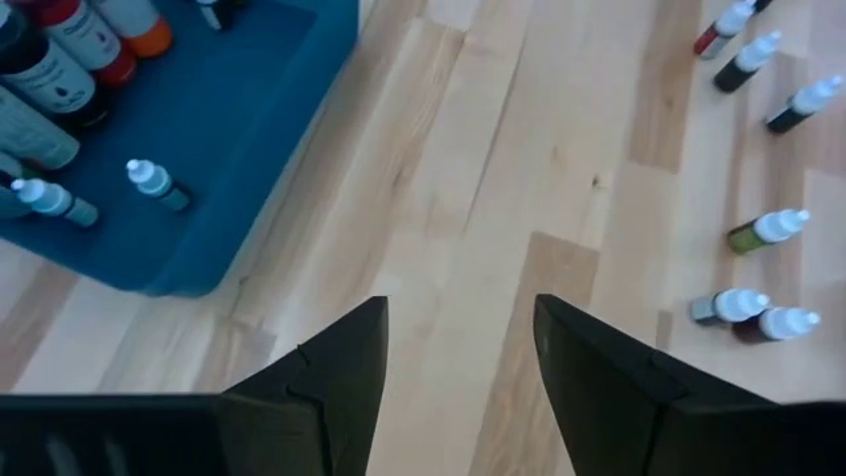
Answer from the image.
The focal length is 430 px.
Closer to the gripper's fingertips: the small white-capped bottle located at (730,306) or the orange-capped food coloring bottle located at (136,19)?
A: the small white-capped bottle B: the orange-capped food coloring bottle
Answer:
A
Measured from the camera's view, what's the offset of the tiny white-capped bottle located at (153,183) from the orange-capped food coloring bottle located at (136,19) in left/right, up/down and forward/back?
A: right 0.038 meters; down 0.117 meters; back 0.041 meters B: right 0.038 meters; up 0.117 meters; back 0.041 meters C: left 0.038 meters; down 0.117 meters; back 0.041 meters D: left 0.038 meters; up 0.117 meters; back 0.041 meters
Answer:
A
